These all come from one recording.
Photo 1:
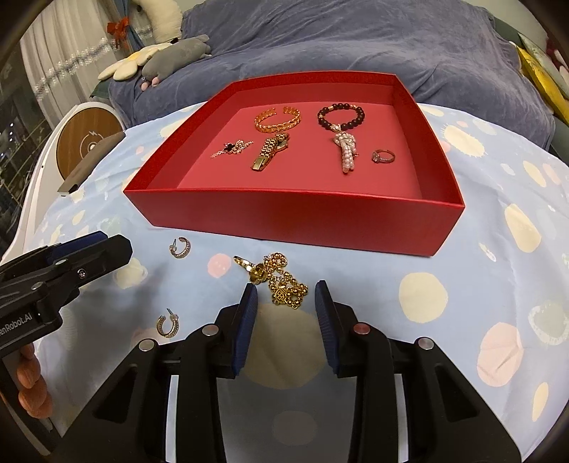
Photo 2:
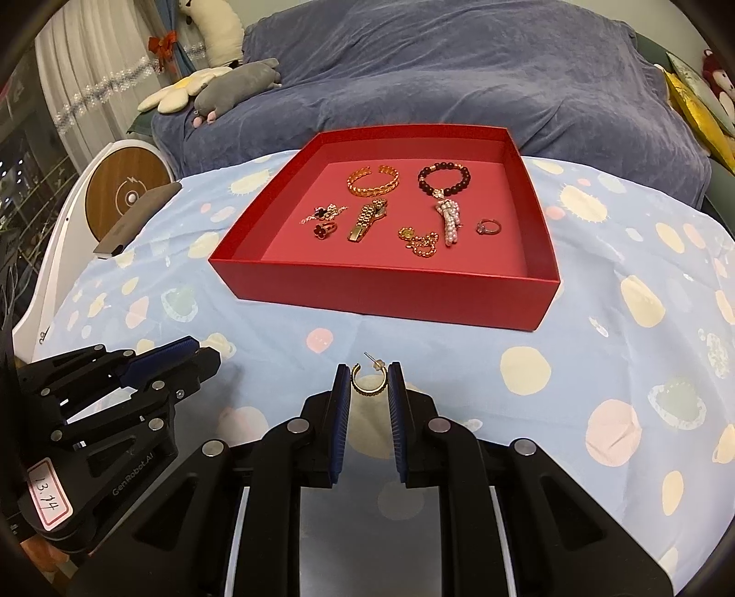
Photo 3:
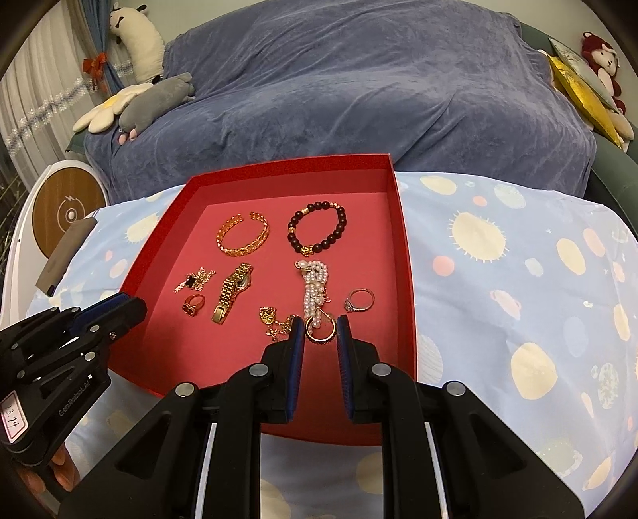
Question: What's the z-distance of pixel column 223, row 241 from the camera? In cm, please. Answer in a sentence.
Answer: That's 25.4 cm.

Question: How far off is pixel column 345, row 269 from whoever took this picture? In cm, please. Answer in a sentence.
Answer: It's 20.7 cm away.

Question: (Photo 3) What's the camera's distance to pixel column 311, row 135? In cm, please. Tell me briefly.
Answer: Roughly 64.9 cm.

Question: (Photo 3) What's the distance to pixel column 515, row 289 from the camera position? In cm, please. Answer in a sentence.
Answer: I'd estimate 16.8 cm.

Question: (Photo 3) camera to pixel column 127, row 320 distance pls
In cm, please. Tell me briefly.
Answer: Estimated at 11.9 cm.

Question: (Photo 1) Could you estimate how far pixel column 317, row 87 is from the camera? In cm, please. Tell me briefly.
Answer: Depth: 25.5 cm.

